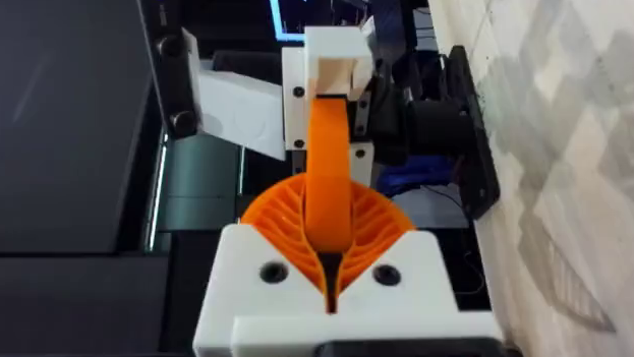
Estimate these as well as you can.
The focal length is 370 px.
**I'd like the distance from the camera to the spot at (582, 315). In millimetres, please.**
Around 231 millimetres.

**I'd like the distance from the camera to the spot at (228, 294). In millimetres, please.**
Around 102 millimetres.

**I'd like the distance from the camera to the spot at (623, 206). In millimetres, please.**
Around 199 millimetres.

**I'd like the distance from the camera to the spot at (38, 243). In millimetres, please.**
Around 2195 millimetres.

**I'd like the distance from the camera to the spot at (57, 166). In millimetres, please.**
Around 2377 millimetres.

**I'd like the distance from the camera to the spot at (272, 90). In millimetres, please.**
Around 292 millimetres.

